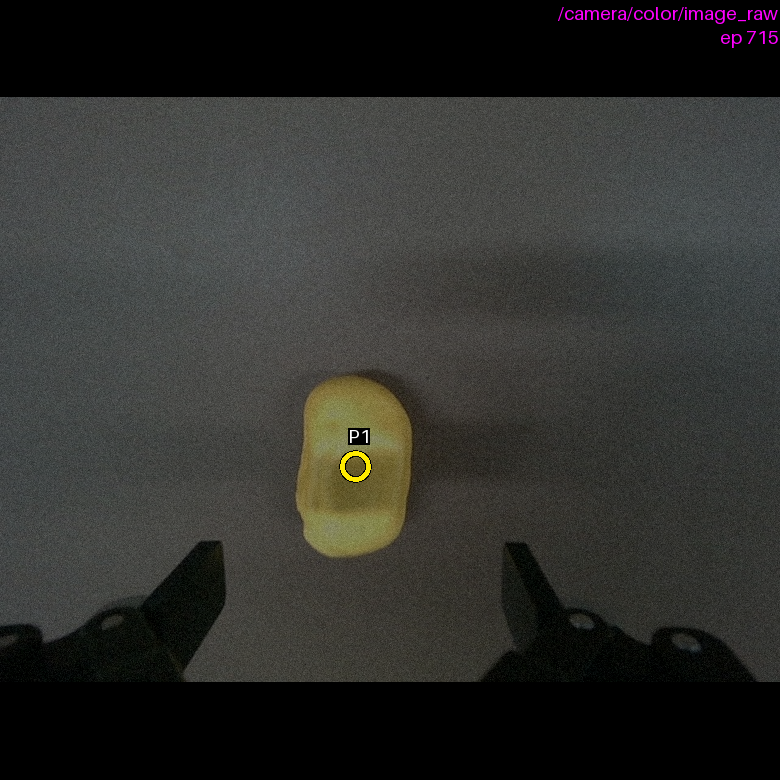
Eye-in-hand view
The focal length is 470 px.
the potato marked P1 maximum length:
88 mm
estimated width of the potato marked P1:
54 mm
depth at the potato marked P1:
219 mm
